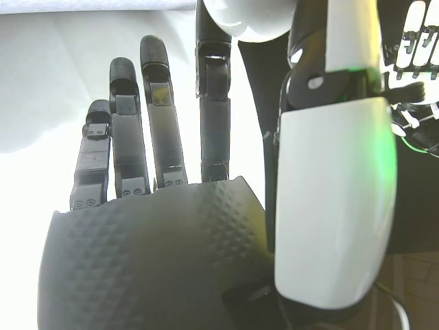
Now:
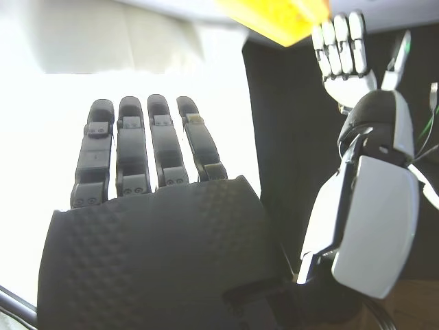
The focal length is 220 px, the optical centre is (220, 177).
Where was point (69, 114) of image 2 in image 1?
[19, 207]
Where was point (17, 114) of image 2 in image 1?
out of view
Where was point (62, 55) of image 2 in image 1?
out of view
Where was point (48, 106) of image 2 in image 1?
out of view
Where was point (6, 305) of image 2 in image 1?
out of view
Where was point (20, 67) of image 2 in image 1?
out of view
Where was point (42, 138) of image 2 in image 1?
out of view
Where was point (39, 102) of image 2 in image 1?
out of view
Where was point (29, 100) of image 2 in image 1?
out of view
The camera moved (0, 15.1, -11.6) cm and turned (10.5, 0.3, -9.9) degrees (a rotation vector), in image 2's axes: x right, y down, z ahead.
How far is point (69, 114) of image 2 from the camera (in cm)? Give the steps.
Same point in image 1: (19, 207)
Lens distortion: too large to triangulate
Depth by eye ≈ 37.1 cm
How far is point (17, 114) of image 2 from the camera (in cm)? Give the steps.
Same point in image 1: out of view, so can't triangulate
Depth by eye ≈ 31.6 cm
